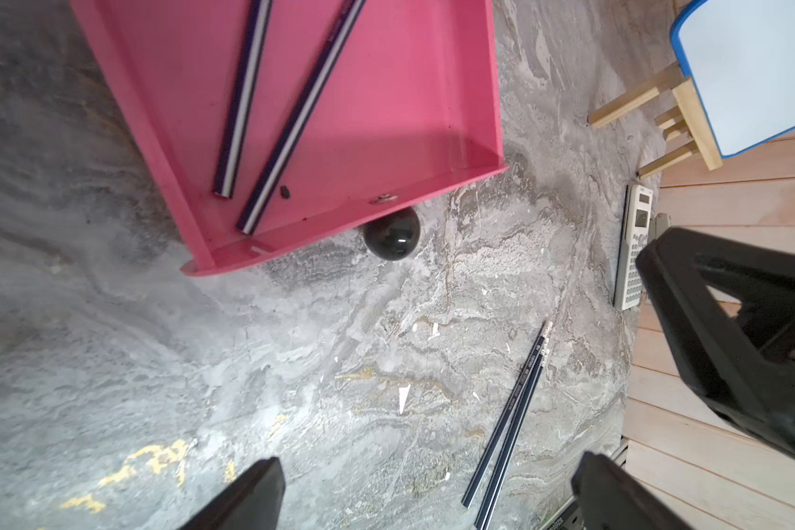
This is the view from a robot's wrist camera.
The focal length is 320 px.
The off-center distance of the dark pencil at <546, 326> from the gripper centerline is 125 millimeters to the right.
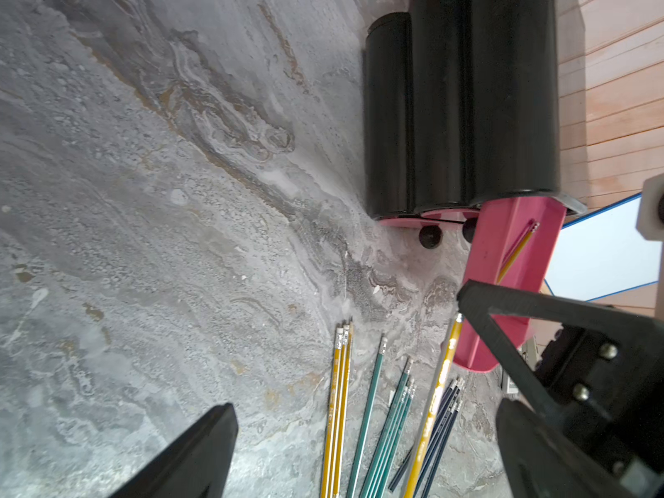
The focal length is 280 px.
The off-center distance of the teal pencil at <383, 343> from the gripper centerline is 21 millimeters to the right.
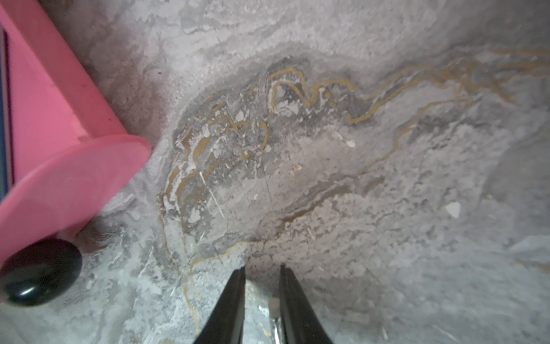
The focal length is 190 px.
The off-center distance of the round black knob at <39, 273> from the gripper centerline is 108 millimeters to the left.
